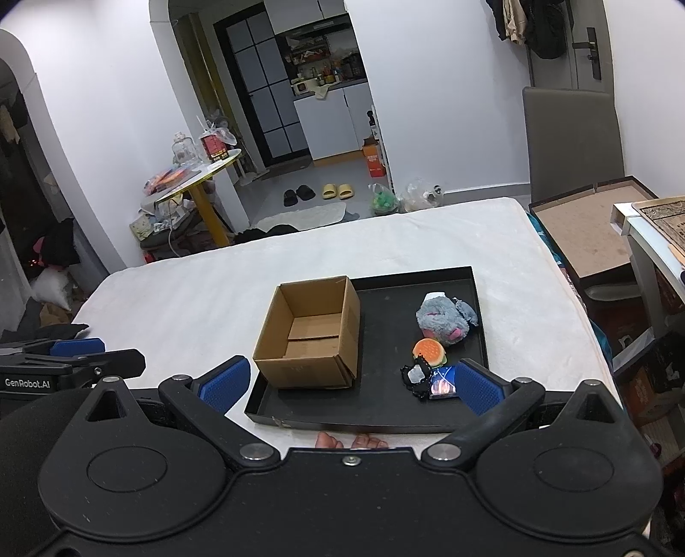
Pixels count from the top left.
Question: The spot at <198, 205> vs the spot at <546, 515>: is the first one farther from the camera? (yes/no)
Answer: yes

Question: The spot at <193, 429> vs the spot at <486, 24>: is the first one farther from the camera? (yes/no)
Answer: no

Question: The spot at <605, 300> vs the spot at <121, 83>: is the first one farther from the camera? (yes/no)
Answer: no

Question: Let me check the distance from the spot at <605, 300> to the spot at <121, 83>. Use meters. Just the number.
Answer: 2.48

